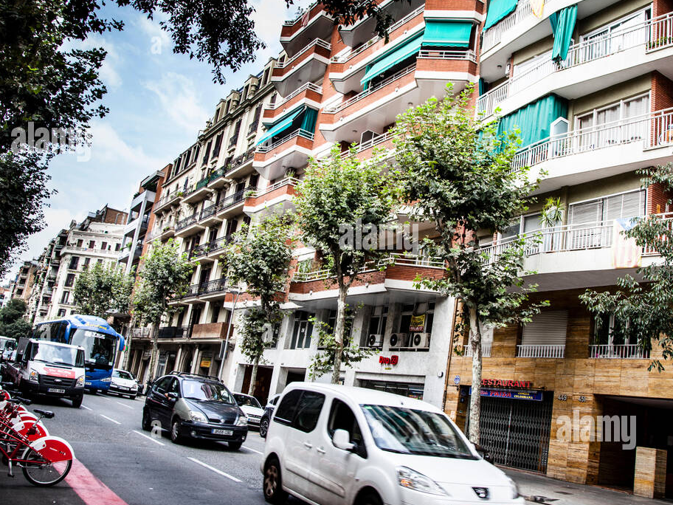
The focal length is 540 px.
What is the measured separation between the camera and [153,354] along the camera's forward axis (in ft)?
132

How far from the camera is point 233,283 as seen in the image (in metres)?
29.4

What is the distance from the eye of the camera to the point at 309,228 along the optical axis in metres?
20.9

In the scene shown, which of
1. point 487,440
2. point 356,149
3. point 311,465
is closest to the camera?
point 311,465

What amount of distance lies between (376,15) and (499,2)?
1731 cm

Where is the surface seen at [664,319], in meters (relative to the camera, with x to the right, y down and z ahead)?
(6.70, 1.36, 10.39)

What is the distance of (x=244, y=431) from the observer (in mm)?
13457

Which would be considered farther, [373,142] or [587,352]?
[373,142]

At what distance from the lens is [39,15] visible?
42.1 feet

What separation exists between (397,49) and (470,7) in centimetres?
439

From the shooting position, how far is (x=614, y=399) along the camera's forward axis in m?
15.5

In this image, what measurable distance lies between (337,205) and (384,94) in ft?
28.3

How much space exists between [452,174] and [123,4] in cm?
991

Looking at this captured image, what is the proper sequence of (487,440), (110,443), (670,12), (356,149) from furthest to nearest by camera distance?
(356,149) > (487,440) > (670,12) > (110,443)

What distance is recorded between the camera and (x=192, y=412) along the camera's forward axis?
13.2m

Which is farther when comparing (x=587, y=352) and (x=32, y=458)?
(x=587, y=352)

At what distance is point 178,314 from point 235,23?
148 ft

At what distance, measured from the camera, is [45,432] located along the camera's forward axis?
8294mm

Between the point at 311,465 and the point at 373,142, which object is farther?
the point at 373,142

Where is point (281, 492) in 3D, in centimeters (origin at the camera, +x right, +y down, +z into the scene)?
(-78, 346, 767)

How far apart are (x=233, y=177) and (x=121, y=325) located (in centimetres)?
3079

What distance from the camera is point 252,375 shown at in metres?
35.1

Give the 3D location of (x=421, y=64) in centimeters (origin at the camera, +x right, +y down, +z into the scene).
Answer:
(377, -820, 2350)
